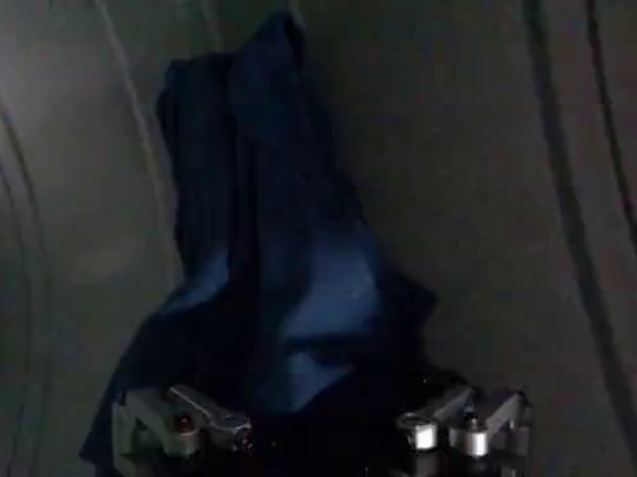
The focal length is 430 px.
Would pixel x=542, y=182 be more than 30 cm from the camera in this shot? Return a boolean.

False

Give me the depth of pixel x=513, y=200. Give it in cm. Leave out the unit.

18.2

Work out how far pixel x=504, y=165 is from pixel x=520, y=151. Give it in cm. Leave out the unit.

0.8

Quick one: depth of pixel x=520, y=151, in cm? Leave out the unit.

17.7

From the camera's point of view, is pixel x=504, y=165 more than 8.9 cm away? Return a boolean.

True

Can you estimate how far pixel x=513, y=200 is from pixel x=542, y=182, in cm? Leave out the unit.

1.3

